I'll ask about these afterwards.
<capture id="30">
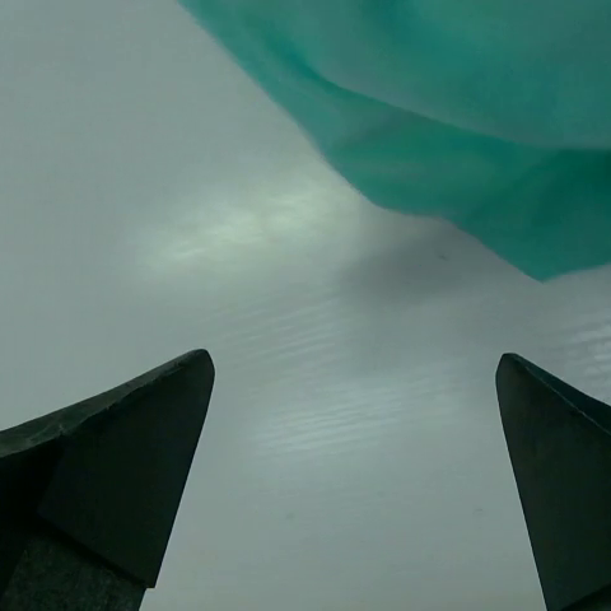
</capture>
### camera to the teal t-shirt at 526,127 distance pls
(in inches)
It's about 7.8 inches away.

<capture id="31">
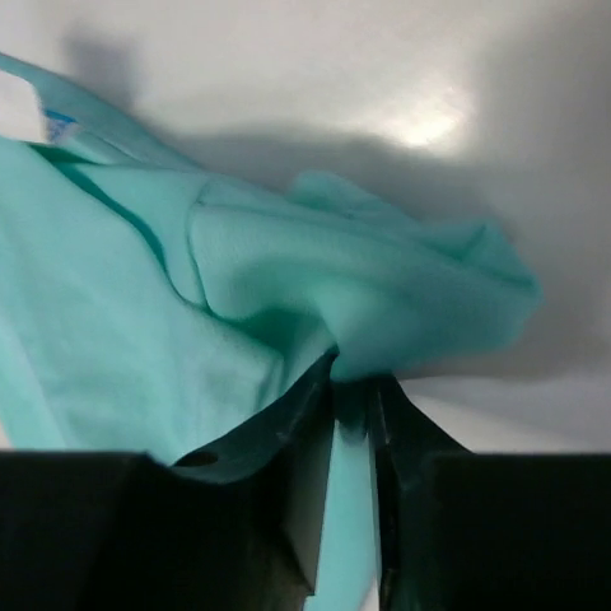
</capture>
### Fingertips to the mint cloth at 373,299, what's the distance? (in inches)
Estimated at 1.2 inches.

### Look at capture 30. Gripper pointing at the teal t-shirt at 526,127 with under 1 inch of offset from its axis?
No

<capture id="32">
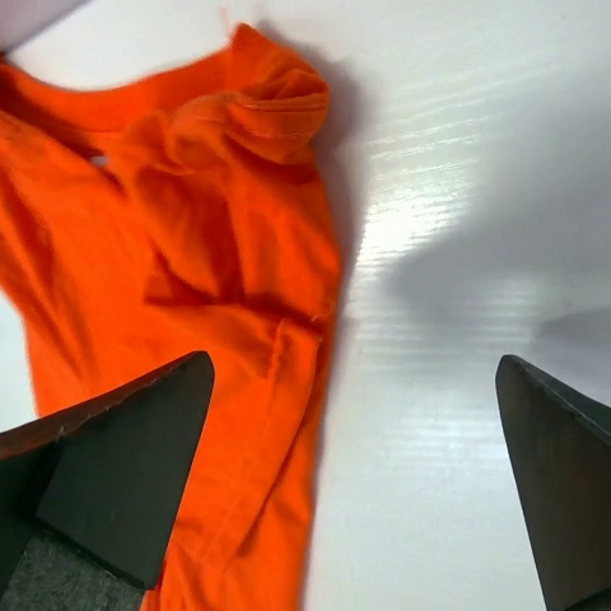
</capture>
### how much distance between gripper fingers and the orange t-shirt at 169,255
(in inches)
3.7 inches in a straight line.

